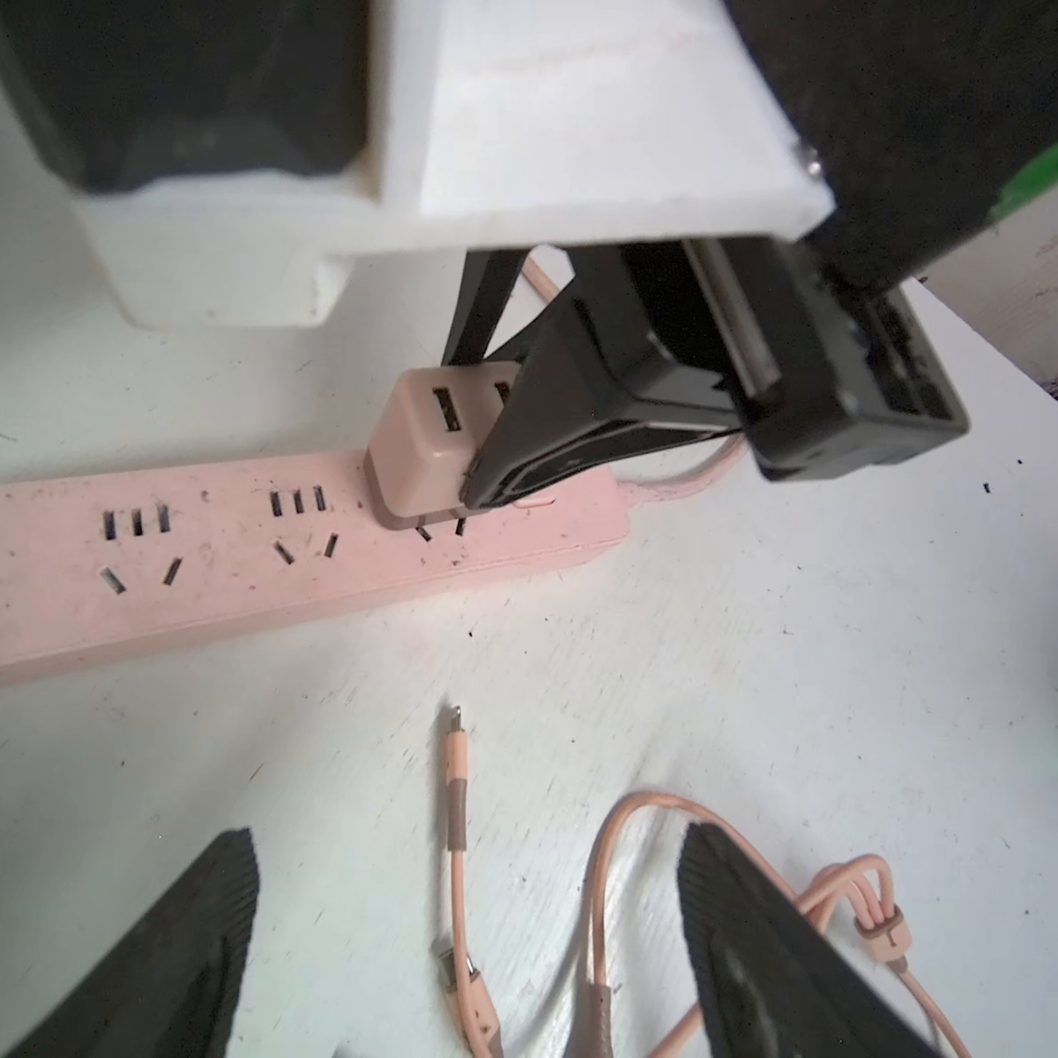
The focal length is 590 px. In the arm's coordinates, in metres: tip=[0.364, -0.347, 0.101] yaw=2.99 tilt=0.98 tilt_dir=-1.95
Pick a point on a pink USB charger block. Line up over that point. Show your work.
Pink USB charger block: at (431, 449)
Spot straight below the gripper: (375, 854)
Gap right in the image ≈ -0.005 m, ignoring height (the point only appears right of the landing spot because of the viewpoint)
Gap up in the image ≈ 0.082 m
Image right, in the arm's axes = (cos(yaw), sin(yaw)) = (cos(2.99), sin(2.99)) = (-0.989, 0.151)
Image up, in the arm's axes = (-sin(yaw), cos(yaw)) = (-0.151, -0.989)
Move = gap right × image right + gap up × image up = -0.005 × (-0.989, 0.151) + 0.082 × (-0.151, -0.989) = (-0.007, -0.082) m
Target = tip + move = (0.364, -0.347) + (-0.007, -0.082) = (0.357, -0.429) m
Length of the move = √((-0.007)² + (-0.082)²) = 0.082 m
Lined up before the move (within 0.02 m)? 0.082 ≥ 0.02, so no
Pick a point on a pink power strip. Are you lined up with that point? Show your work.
Pink power strip: at (48, 595)
Spot straight below the gripper: (375, 854)
Gap right in the image ≈ -0.089 m
Gap up in the image ≈ 0.053 m
Image right, in the arm's axes = (cos(yaw), sin(yaw)) = (cos(2.99), sin(2.99)) = (-0.989, 0.151)
Image up, in the arm's axes = (-sin(yaw), cos(yaw)) = (-0.151, -0.989)
Move = gap right × image right + gap up × image up = -0.089 × (-0.989, 0.151) + 0.053 × (-0.151, -0.989) = (0.080, -0.066) m
Target = tip + move = (0.364, -0.347) + (0.080, -0.066) = (0.444, -0.413) m
Length of the move = √(0.080² + (-0.066)²) = 0.104 m
Lined up (within 0.02 m)? 0.104 ≥ 0.02, so no
